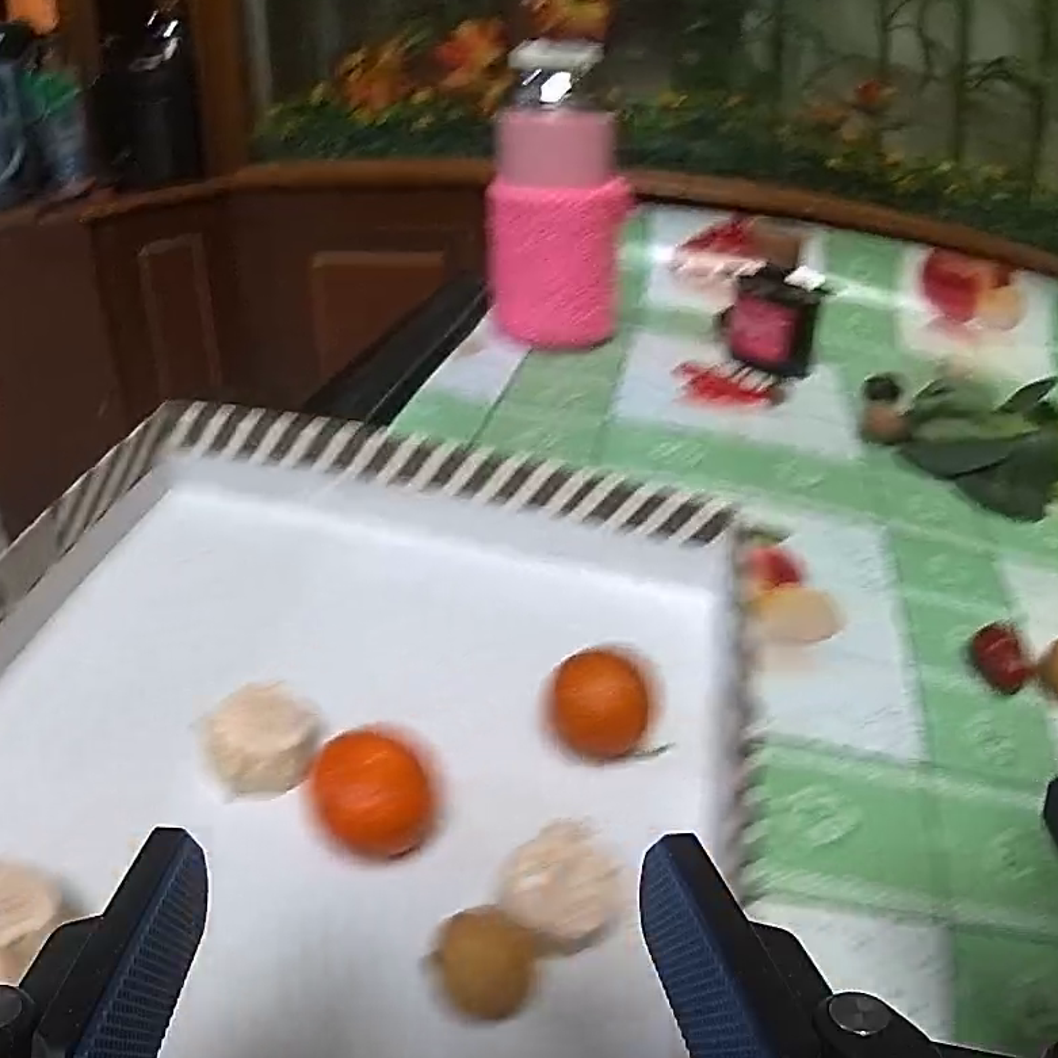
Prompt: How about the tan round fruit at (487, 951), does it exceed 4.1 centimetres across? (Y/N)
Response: N

